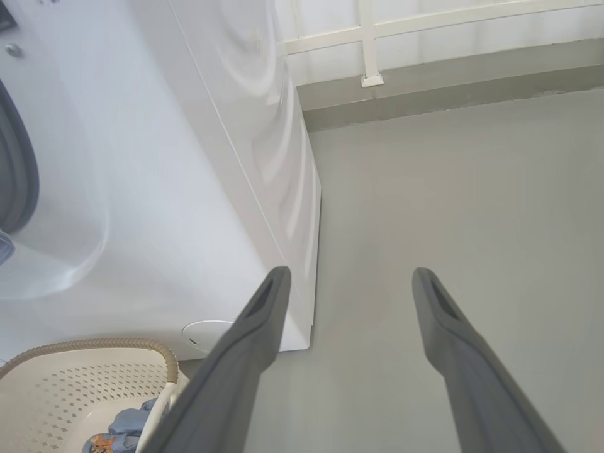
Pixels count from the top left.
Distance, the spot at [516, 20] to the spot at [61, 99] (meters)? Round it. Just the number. 1.26
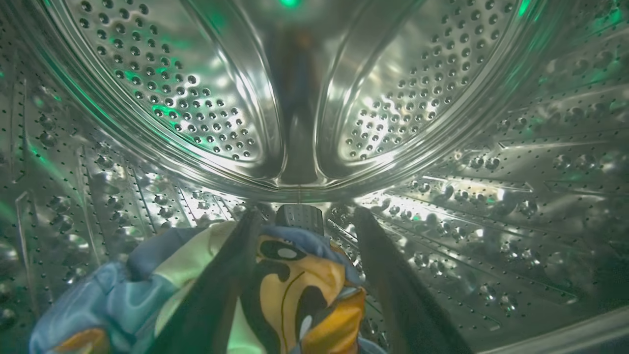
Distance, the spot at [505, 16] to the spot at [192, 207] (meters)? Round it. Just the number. 0.41
